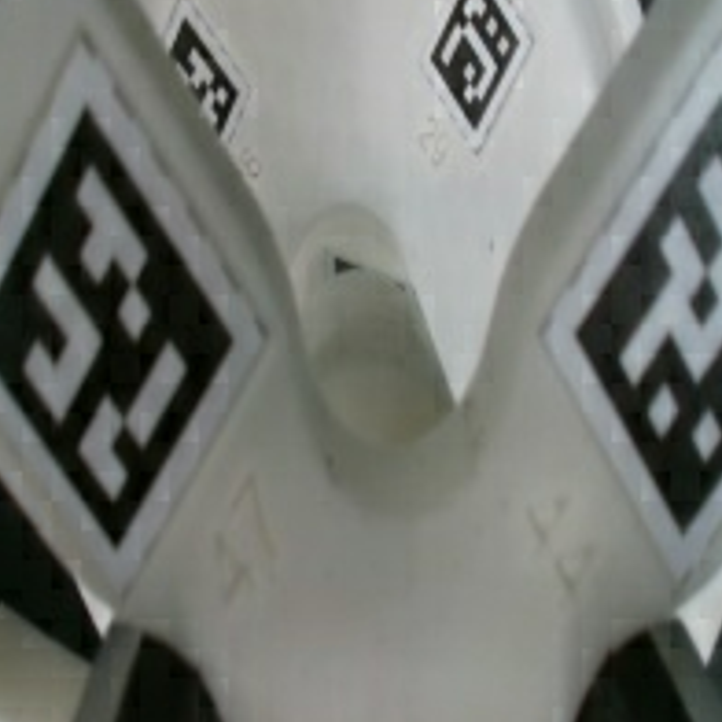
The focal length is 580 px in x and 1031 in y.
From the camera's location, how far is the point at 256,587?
0.069 meters

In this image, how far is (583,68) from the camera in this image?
0.183 metres

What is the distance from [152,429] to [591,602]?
52 mm

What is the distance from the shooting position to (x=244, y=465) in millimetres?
65

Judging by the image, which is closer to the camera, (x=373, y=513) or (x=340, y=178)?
(x=373, y=513)

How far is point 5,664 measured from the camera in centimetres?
19.0

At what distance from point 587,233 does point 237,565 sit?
0.143 ft

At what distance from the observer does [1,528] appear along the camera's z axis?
20.4 cm

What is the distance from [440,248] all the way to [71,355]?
144mm

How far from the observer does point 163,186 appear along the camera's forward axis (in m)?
0.057

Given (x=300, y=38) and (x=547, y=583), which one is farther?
(x=300, y=38)

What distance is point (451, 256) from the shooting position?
19.2cm

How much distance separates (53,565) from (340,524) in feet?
0.589

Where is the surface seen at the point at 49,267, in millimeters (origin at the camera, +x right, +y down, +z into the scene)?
(-31, -5, 58)

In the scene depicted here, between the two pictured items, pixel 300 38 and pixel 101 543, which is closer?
pixel 101 543

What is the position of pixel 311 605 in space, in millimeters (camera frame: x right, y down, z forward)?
(-6, 16, 70)

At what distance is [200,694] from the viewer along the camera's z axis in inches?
2.77

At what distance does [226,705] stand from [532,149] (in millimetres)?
149

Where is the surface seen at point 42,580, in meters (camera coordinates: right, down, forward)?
(-0.114, 0.044, 0.208)

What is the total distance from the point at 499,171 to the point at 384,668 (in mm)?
136

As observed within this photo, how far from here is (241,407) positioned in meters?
0.063
